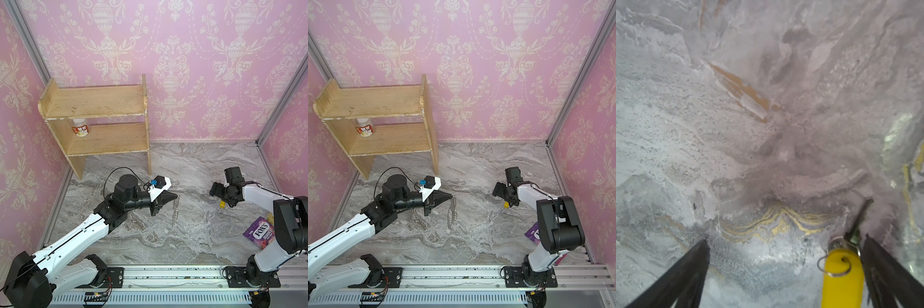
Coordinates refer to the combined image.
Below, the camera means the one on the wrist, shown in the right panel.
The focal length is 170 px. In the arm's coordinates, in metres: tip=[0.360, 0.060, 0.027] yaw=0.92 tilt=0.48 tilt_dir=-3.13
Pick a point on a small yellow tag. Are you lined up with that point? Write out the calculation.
Small yellow tag: at (843, 280)
Going straight down, the gripper lands at: (789, 233)
Offset right in the picture ~ 0.033 m
Offset up in the picture ~ -0.018 m
Picture right, in the arm's axes = (cos(yaw), sin(yaw)) = (cos(0.92), sin(0.92)) = (0.606, 0.796)
Picture up, in the arm's axes = (-sin(yaw), cos(yaw)) = (-0.796, 0.606)
Move = offset right * picture right + offset up * picture up = 0.033 * (0.606, 0.796) + (-0.018) * (-0.796, 0.606) = (0.034, 0.015) m
Goal = tip + move = (0.360, 0.060) + (0.034, 0.015) = (0.394, 0.075) m
Distance to move = sqrt(0.034**2 + 0.015**2) = 0.037 m
Lined up (within 0.02 m)? 0.037 >= 0.02, so no
